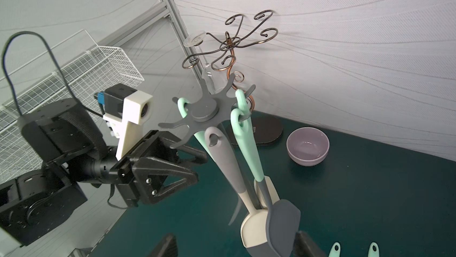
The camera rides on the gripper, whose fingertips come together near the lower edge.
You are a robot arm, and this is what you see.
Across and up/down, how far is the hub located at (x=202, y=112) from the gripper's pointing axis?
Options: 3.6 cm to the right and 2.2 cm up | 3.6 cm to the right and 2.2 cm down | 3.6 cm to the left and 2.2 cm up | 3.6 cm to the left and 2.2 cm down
3.6 cm to the left and 2.2 cm up
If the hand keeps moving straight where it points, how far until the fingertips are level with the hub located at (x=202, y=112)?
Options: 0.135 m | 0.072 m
0.135 m
